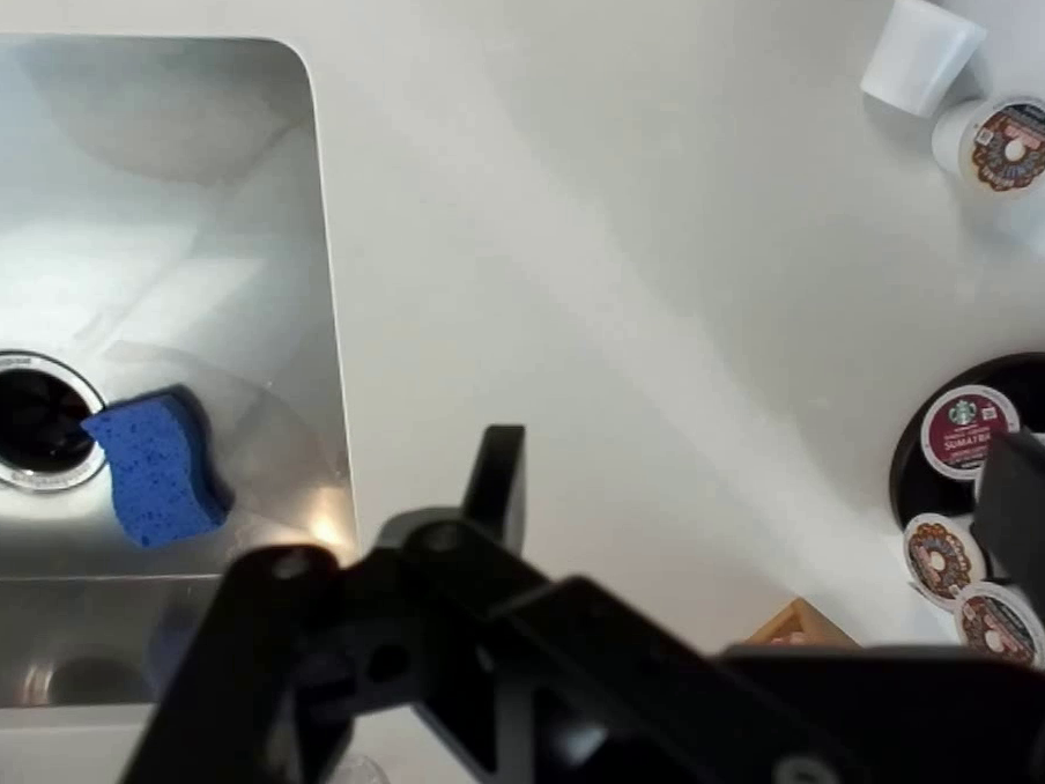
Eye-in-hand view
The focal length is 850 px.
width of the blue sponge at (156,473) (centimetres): 6.1
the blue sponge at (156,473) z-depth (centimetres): 50.2
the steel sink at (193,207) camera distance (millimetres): 443
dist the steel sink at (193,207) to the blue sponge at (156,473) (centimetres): 16.5
